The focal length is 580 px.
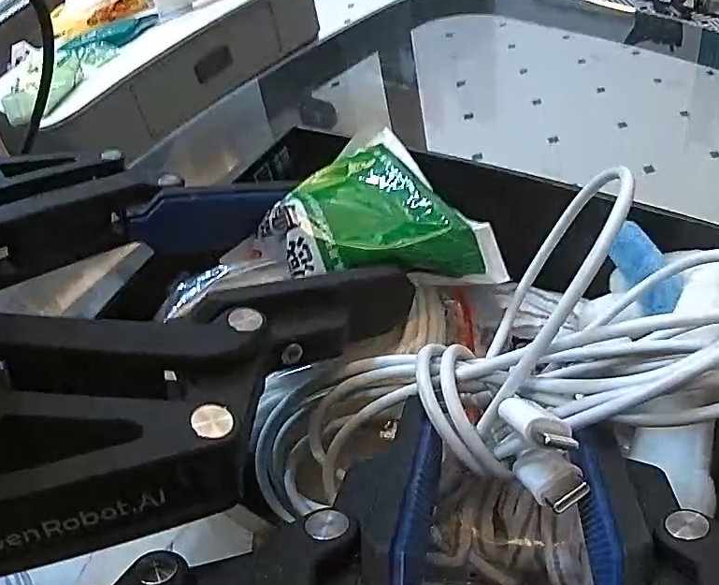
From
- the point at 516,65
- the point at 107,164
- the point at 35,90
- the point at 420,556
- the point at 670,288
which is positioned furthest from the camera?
the point at 35,90

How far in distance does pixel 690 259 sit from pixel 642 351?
1.61 inches

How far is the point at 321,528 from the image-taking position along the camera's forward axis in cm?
8.0

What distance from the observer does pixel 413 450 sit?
102 mm

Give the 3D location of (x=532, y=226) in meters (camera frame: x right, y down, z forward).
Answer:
(0.054, -0.021, 0.174)

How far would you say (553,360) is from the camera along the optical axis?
11.8cm

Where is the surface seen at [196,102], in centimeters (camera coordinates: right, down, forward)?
(-29.0, -31.2, 91.6)

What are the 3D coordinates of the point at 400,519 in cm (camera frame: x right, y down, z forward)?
(0.5, 3.4, 8.3)

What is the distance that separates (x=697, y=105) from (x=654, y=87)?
34 mm

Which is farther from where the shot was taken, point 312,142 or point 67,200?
point 312,142

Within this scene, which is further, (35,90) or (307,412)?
(35,90)

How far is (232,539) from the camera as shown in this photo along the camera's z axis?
18.3cm

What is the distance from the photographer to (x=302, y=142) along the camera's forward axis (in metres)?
0.202

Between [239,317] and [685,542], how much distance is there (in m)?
0.089

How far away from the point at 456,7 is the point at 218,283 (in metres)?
0.439

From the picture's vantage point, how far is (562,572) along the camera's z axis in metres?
0.109

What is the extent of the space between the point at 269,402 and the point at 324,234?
43 mm

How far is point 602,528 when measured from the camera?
7.7cm

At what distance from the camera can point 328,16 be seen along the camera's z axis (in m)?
1.738

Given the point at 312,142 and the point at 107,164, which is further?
the point at 312,142

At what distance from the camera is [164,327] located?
0.346 ft

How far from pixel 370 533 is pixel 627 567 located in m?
0.038

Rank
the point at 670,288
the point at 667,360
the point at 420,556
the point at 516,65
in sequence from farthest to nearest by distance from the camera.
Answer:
the point at 516,65, the point at 670,288, the point at 667,360, the point at 420,556
